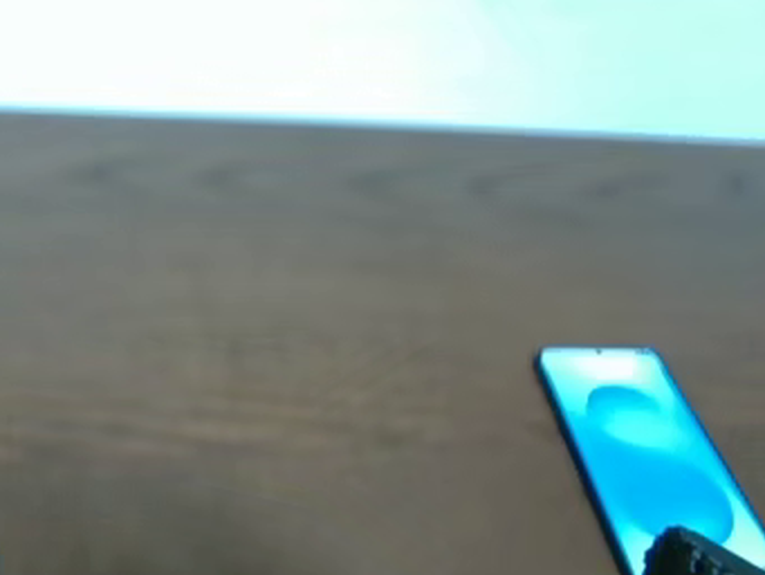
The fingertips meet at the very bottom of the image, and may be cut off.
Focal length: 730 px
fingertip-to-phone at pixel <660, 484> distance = 31 centimeters
